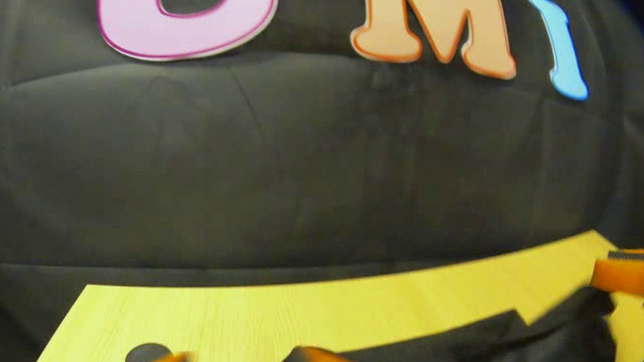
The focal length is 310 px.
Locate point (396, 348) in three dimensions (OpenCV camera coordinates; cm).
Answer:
(9.4, 19.8, 27.9)

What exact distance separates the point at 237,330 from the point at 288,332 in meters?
0.056

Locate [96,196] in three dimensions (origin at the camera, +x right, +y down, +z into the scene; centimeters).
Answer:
(-31.6, 1.9, 34.2)

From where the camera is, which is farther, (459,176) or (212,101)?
(459,176)

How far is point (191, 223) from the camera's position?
38.2 cm

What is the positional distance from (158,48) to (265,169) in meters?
0.236

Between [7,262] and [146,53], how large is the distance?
500 mm

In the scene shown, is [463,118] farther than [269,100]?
Yes

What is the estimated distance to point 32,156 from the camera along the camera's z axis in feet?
0.971

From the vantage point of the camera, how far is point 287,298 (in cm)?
35.4

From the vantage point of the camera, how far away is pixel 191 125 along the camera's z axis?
13.82 inches

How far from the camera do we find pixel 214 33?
33.3cm

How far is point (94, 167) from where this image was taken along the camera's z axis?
13.06 inches

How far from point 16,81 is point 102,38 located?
0.554 feet

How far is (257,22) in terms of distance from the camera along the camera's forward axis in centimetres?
33.9

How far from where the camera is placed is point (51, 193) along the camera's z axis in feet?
1.045

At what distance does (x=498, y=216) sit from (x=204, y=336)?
518 millimetres

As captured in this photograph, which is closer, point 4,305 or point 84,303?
point 84,303

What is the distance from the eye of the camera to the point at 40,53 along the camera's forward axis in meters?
0.266

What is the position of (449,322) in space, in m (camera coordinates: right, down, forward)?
(0.175, 0.191, 0.324)

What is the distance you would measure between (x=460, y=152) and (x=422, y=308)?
0.851ft
